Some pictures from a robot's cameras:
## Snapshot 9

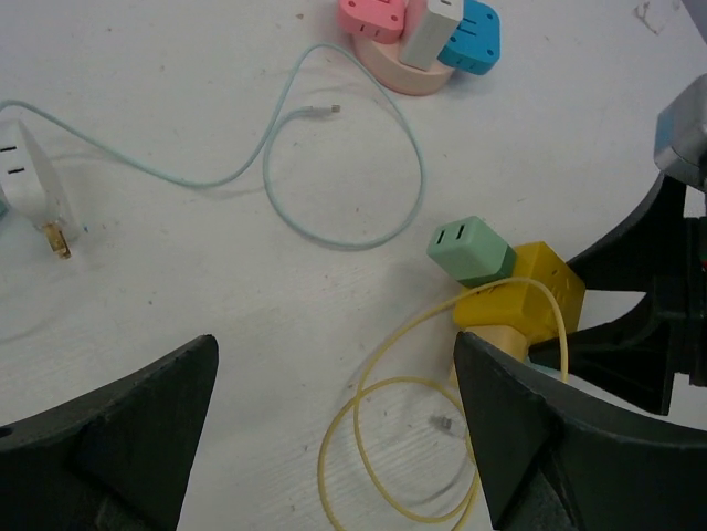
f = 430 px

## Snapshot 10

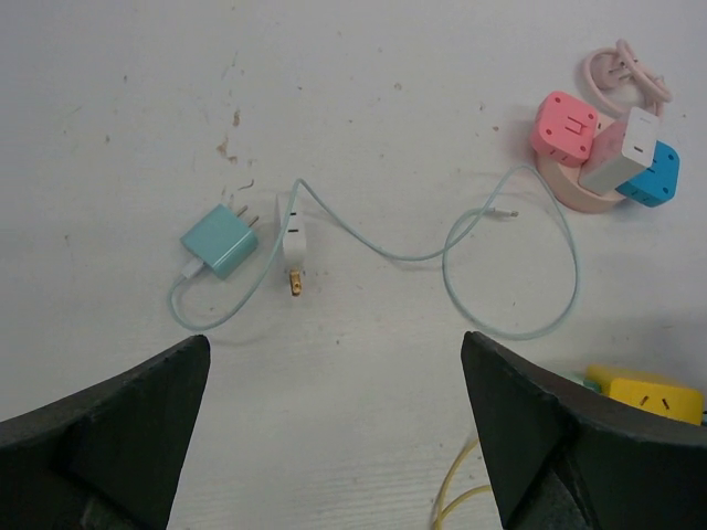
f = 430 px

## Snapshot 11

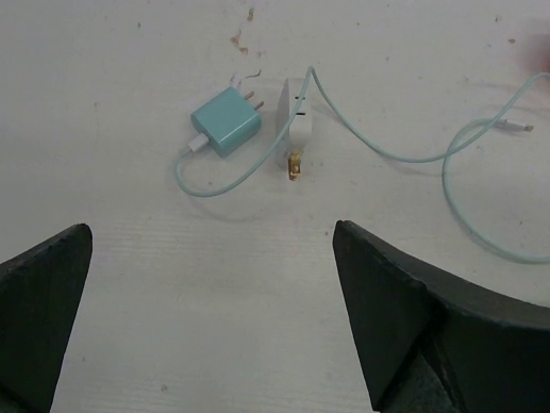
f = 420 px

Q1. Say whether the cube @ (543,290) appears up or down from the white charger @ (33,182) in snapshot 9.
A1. down

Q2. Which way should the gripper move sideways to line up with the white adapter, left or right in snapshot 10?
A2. right

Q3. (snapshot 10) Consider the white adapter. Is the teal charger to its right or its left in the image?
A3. left

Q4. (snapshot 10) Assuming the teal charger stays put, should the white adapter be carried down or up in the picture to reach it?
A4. down

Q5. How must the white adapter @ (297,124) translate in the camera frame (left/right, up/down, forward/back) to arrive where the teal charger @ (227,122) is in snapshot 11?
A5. left by 5 centimetres, up by 0 centimetres and forward by 4 centimetres

